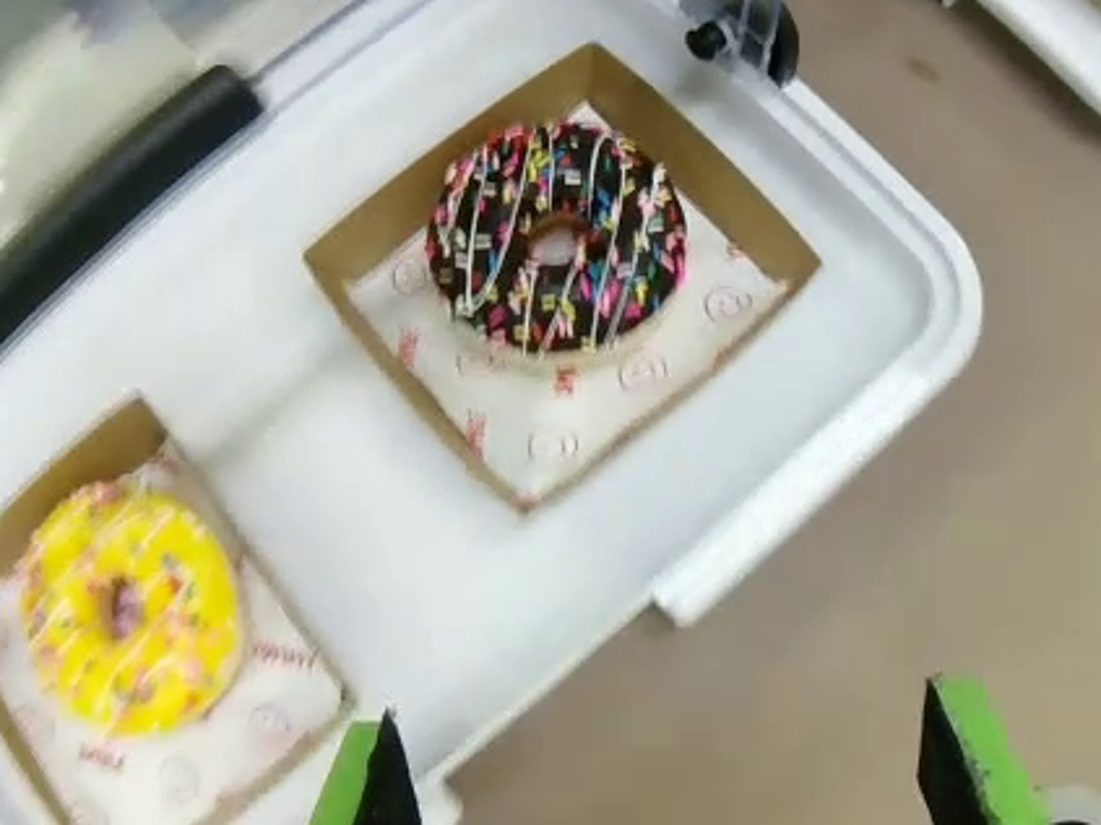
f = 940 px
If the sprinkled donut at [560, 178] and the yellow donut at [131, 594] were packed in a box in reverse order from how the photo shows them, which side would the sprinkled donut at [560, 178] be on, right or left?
Left.
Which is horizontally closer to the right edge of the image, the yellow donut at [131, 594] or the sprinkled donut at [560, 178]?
The sprinkled donut.
